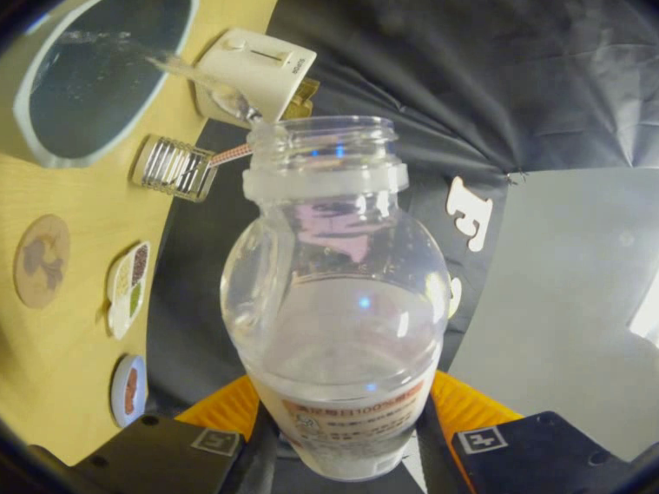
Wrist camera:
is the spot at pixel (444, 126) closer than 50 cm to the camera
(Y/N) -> N
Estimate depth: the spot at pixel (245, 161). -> That's 76.2 cm.
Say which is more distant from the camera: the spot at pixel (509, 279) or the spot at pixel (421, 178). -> The spot at pixel (509, 279) is the farther one.
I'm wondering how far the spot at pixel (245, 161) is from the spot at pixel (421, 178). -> Roughly 67.2 cm in a straight line.
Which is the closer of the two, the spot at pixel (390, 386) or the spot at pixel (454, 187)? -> The spot at pixel (390, 386), it seems.
